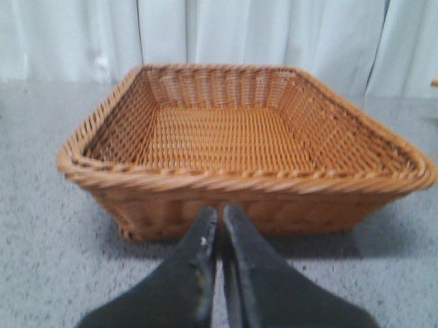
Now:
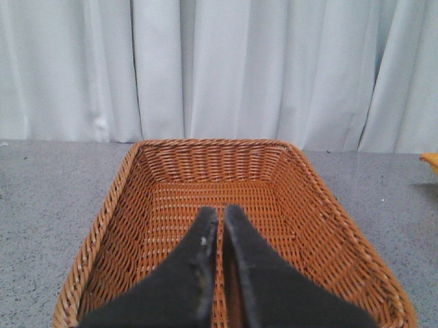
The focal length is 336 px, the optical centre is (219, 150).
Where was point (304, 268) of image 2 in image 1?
[314, 167]
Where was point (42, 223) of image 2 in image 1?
[43, 136]
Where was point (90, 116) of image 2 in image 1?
[91, 55]
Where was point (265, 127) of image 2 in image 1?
hidden
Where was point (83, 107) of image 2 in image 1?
[83, 44]
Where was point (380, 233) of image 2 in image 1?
hidden
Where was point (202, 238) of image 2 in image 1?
on the gripper
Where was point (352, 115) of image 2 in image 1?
[360, 53]
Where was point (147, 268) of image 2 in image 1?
[152, 164]
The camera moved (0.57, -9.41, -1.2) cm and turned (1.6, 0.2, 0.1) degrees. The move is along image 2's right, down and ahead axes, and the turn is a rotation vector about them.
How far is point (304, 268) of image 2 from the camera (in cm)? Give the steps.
Same point in image 1: (314, 167)
Lens distortion: small
With the camera's turn undone = (314, 167) rotated by (-1.6, -0.2, -0.1) degrees = (313, 176)
Parallax in y = 176 - 268 = -92 px
Pixels from centre = 176 - 150 = 26 px
Depth = (focal length * move down - pixels from centre * move ahead) / parallax = (336 * (-9.41) - 26 * (-1.2)) / (-92) = (-3161.76 - (-31.2)) / (-92) = -3130.56 / (-92) = 34.0 cm
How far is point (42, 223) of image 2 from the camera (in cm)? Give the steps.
Same point in image 1: (43, 136)
Lens distortion: small
With the camera's turn undone = (43, 136) rotated by (-1.6, -0.2, -0.1) degrees = (42, 146)
Parallax in y = 146 - 223 = -77 px
Pixels from centre = 146 - 150 = -4 px
Depth = (focal length * move down - pixels from centre * move ahead) / parallax = (336 * (-9.41) - (-4) * (-1.2)) / (-77) = (-3161.76 - 4.8) / (-77) = -3166.56 / (-77) = 41.1 cm
